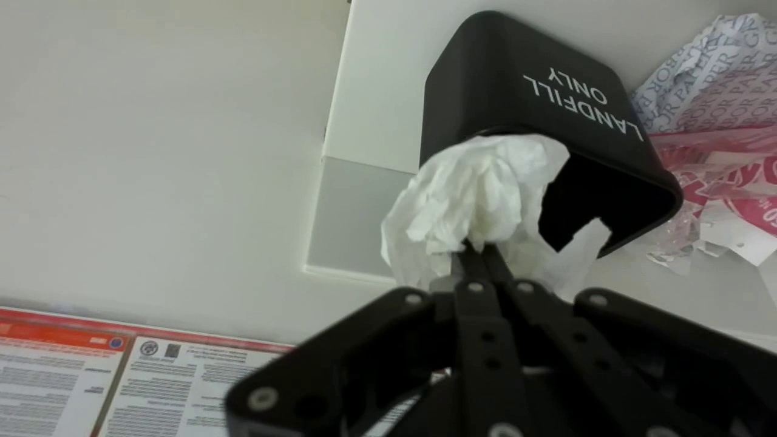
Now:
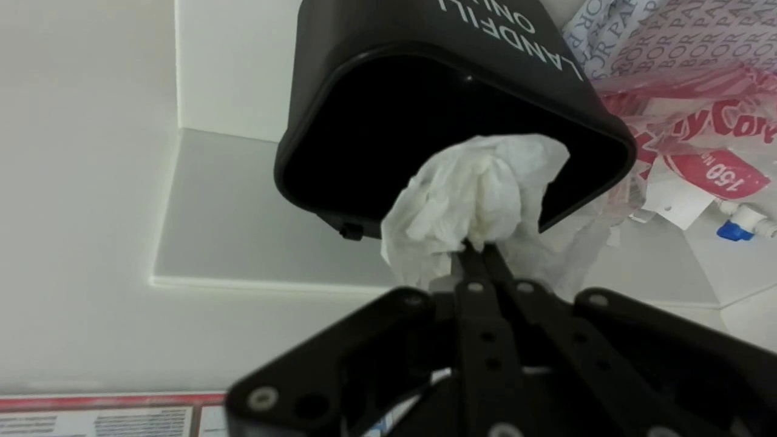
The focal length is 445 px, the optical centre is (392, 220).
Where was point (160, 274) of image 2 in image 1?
[312, 264]
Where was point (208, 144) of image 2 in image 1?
[343, 169]
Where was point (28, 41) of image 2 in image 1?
[224, 90]
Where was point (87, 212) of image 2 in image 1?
[263, 216]
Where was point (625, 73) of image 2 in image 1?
[690, 127]
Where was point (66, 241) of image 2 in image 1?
[251, 235]
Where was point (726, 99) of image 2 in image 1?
[775, 156]
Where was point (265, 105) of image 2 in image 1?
[388, 142]
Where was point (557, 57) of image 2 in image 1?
[623, 122]
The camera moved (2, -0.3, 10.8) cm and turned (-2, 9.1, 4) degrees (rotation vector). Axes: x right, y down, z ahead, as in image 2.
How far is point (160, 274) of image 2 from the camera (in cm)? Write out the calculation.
Same point in image 1: (312, 264)
Lens distortion: small
Corrected for the turn = (312, 264) rotated by (2, -9.1, -4) degrees = (240, 258)
Shift in x = 240 - 160 = 80 px
Pixels from centre = 240 - 392 = -152 px
Depth = (focal length * move right - pixels from centre * move ahead) / shift = (445 * 2 - (-152) * 10.8) / 80 = (890 - (-1641.6)) / 80 = 2531.6 / 80 = 31.6 cm
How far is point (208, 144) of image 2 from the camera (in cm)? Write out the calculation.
Same point in image 1: (343, 169)
Lens distortion: small
Corrected for the turn = (343, 169) rotated by (2, -9.1, -4) degrees = (265, 158)
Shift in x = 265 - 208 = 57 px
Pixels from centre = 265 - 392 = -127 px
Depth = (focal length * move right - pixels from centre * move ahead) / shift = (445 * 2 - (-127) * 10.8) / 57 = (890 - (-1371.6)) / 57 = 2261.6 / 57 = 39.7 cm
